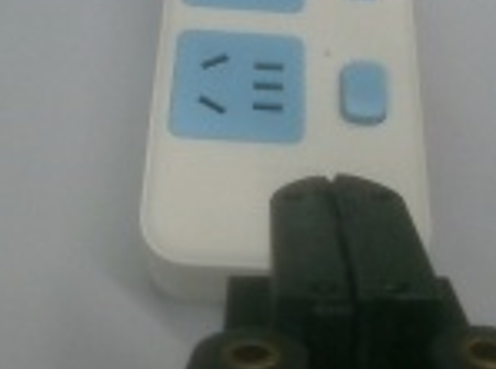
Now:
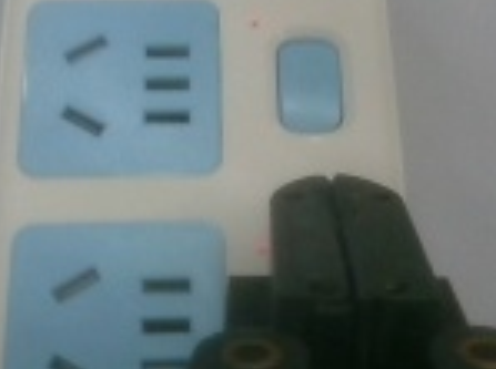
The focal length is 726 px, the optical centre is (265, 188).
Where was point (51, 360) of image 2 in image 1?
[201, 98]
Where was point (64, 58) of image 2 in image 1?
out of view
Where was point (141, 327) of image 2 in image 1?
[254, 86]
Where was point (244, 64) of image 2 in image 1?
out of view
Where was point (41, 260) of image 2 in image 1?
[195, 48]
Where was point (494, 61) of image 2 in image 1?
out of view
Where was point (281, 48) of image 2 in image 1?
out of view
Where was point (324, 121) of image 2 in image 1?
out of view
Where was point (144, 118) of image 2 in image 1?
out of view
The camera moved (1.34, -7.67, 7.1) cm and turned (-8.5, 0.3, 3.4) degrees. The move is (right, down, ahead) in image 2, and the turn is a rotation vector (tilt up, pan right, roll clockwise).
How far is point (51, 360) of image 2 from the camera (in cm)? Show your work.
Match in image 1: (201, 98)
Lens distortion: small
Corrected for the turn = (201, 98) rotated by (8.5, -0.3, -3.4) degrees = (187, -10)
Parallax in y = -10 - 360 = -370 px
Pixels from centre = -10 - 188 = -198 px
Depth = (focal length * move down - pixels from centre * move ahead) / parallax = (726 * (-7.67) - (-198) * 7.1) / (-370) = (-5568.42 - (-1405.8)) / (-370) = -4162.62 / (-370) = 11.3 cm
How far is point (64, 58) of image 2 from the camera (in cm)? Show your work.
Match in image 1: out of view, so can't triangulate
Depth by eye ~ 12.8 cm
